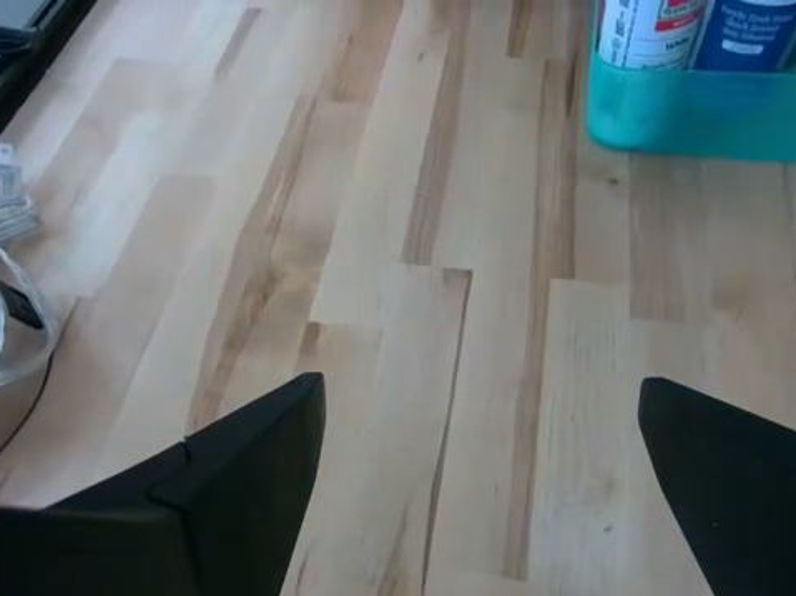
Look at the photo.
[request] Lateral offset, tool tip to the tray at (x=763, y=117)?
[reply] right 17.4 centimetres
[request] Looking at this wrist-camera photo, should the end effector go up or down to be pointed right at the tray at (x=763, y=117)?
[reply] up
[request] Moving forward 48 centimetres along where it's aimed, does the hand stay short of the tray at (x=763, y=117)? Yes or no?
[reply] no
